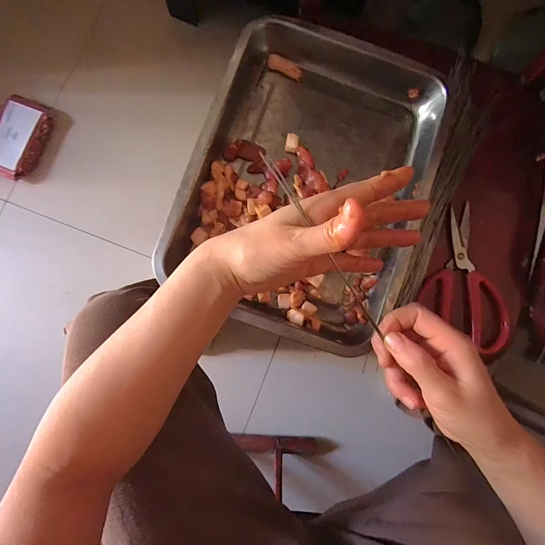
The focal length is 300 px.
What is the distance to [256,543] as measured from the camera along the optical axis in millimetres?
348

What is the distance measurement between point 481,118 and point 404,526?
52.8 centimetres

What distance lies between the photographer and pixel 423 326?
246 mm

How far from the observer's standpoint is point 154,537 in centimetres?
30.8

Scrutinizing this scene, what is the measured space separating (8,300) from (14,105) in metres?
0.531

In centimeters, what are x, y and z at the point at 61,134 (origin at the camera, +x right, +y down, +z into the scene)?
(-60.6, -39.6, 87.0)

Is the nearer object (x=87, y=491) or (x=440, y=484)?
(x=87, y=491)

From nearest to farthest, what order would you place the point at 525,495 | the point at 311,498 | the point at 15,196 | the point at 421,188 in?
the point at 525,495 < the point at 421,188 < the point at 311,498 < the point at 15,196

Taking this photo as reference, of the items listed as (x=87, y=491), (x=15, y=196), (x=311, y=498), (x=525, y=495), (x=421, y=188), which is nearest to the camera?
(x=87, y=491)

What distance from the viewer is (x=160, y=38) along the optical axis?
980 millimetres

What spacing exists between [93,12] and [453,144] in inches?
44.95

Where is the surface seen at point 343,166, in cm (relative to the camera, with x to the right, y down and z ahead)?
(8.6, -13.0, 37.1)

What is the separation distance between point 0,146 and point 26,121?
0.320 ft

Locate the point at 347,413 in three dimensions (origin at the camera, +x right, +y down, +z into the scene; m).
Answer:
(0.187, 0.354, 0.757)

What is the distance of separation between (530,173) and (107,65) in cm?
115.0

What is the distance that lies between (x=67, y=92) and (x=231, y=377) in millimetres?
959

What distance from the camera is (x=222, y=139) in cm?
36.8

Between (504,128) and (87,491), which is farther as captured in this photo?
(504,128)

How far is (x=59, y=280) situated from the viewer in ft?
3.024

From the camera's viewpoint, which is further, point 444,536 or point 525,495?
point 444,536

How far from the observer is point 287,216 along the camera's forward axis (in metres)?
0.209

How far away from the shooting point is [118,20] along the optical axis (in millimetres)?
937

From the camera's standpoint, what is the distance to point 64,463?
213mm
